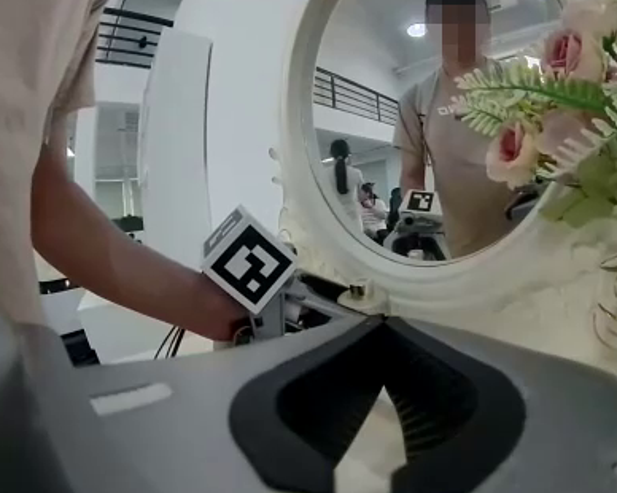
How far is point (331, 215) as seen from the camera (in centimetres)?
42.0

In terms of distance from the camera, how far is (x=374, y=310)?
278 millimetres

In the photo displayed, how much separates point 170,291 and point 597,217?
1.118 ft

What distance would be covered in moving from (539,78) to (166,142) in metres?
1.21

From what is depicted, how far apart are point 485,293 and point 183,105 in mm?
1260

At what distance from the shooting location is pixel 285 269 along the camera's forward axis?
0.22m

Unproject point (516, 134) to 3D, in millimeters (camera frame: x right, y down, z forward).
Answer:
(122, -66, 98)

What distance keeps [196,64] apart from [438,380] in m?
1.37

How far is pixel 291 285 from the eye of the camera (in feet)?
0.83

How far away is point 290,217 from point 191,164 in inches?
30.98

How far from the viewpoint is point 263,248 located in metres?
0.22

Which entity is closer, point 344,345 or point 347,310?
point 344,345

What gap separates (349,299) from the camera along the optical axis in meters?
0.30

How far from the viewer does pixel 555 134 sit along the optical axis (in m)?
0.07

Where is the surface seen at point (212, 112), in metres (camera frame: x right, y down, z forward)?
(-0.448, -0.555, 0.971)

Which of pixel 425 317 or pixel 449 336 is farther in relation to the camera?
pixel 425 317

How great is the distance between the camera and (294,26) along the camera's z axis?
374mm

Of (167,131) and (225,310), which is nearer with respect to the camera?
(225,310)

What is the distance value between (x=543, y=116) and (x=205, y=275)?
29.4cm

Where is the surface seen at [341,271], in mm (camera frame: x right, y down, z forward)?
(51, 41, 395)

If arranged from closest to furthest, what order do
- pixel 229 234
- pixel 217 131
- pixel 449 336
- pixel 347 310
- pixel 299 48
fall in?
pixel 449 336 < pixel 229 234 < pixel 347 310 < pixel 299 48 < pixel 217 131

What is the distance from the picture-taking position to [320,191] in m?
0.43

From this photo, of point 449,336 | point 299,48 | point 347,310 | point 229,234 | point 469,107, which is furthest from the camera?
point 299,48
